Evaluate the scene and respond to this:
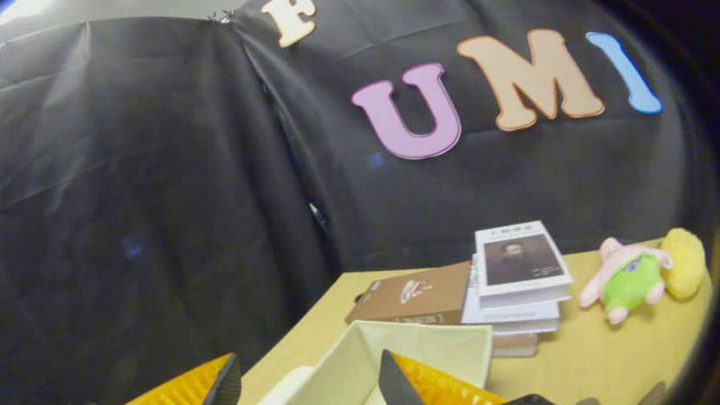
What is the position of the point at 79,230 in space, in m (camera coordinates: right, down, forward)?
(-0.600, 0.035, 0.388)

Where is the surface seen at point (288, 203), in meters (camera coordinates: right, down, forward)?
(-0.243, 0.002, 0.952)

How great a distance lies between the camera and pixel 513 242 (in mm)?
558

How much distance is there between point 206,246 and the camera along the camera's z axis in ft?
2.17

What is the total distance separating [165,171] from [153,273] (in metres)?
0.31

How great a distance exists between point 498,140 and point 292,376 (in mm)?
890

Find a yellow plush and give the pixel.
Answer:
(684,260)

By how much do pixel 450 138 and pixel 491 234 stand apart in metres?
0.36

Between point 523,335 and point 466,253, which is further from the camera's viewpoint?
point 466,253

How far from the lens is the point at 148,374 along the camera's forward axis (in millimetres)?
393

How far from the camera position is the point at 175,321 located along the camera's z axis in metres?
0.51

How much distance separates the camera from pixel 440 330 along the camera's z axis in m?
0.30

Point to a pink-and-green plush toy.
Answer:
[628,276]

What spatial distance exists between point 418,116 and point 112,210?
0.89 m

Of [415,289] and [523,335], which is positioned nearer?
[523,335]

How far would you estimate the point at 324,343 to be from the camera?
594 mm

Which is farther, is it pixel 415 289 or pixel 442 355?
pixel 415 289

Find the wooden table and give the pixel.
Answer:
(582, 375)

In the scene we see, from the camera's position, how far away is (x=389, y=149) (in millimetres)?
939

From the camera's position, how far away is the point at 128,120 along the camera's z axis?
560mm
